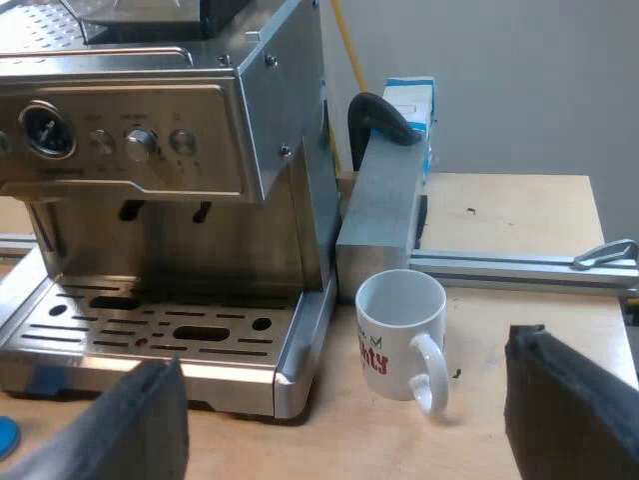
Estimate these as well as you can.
If the robot picked up the steel espresso machine near (167, 160), it would carry it to the white mug near (400, 304) by moving it to the right in the frame.
The way the white mug near (400, 304) must go, vertically in the frame, to land at the steel espresso machine near (167, 160) is up.
